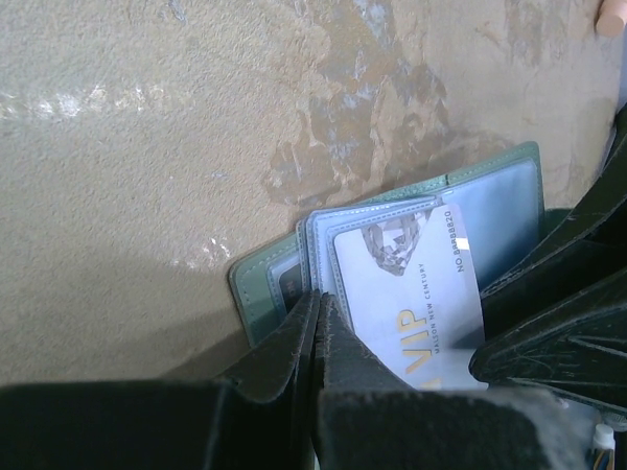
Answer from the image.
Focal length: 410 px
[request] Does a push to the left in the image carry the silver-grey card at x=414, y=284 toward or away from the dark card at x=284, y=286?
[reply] toward
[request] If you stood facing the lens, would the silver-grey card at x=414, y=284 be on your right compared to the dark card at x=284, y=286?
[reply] no
